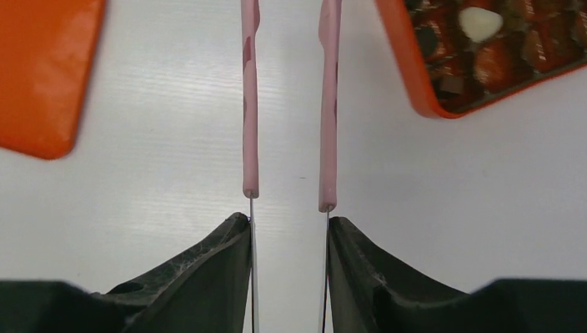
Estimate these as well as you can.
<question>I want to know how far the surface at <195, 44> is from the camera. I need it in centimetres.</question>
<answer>It's roughly 34.6 centimetres from the lens.</answer>
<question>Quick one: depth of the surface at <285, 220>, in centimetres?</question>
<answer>It's about 37.1 centimetres away.</answer>
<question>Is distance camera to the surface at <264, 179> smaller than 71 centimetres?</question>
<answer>yes</answer>
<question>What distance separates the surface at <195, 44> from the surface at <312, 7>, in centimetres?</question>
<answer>Roughly 11.6 centimetres.</answer>
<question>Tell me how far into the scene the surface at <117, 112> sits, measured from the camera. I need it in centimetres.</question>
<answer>Approximately 35.6 centimetres.</answer>
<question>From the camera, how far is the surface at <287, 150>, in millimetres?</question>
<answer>Roughly 360 millimetres from the viewpoint.</answer>
